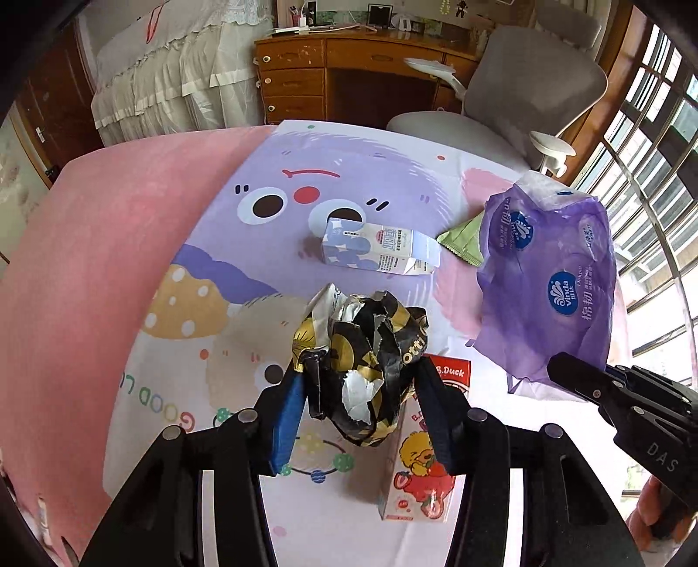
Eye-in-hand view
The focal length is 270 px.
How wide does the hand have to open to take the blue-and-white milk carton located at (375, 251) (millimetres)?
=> 44 millimetres
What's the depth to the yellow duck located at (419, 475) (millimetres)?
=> 147 millimetres
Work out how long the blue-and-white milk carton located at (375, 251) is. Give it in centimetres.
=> 10.9 centimetres
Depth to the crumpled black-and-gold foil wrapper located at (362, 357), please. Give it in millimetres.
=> 99 millimetres
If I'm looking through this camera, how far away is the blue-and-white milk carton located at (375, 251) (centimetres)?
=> 23.2 centimetres
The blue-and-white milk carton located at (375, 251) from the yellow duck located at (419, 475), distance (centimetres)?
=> 18.2 centimetres
